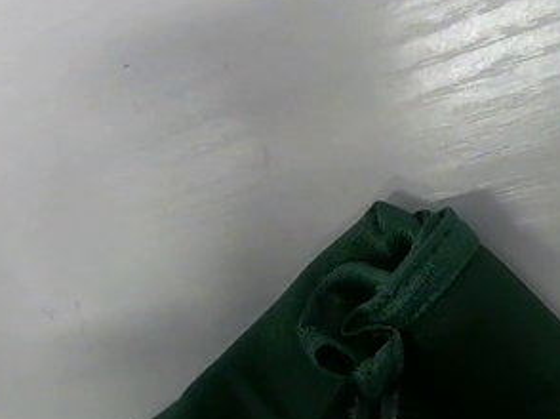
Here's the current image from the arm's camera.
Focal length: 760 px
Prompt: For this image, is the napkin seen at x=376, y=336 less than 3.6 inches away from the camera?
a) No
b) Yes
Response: a

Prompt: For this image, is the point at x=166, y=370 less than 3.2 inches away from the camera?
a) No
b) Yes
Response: a

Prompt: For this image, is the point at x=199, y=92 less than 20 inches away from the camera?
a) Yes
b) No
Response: a

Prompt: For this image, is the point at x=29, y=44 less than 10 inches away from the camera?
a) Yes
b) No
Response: a

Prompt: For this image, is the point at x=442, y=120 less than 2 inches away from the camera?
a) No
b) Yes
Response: a

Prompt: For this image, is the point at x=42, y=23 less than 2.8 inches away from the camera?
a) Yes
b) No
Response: b

